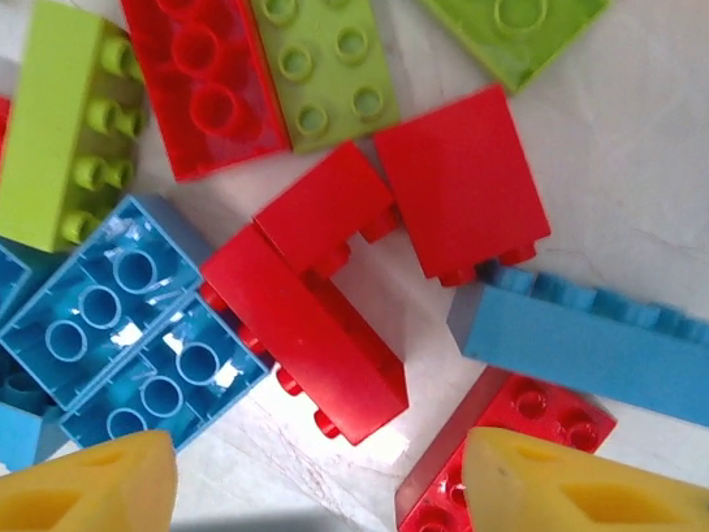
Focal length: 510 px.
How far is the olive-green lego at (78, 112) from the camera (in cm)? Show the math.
True size ≈ 6.3 cm
Endpoints: (48, 251), (99, 17)
Apparent size = √((99 − 48)² + (251 − 17)²) = 239 px
Distance from the camera = focal length × true size ÷ apparent size = 510 × 6.3 ÷ 239 = 13.4 cm
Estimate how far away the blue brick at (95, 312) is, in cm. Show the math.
True size ≈ 6.6 cm
Endpoints: (33, 378), (184, 219)
Apparent size = √((184 − 33)² + (378 − 219)²) = 219 px
Distance from the camera = focal length × true size ÷ apparent size = 510 × 6.6 ÷ 219 = 15.4 cm
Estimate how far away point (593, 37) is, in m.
0.141
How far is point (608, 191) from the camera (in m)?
0.147
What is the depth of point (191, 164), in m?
0.142
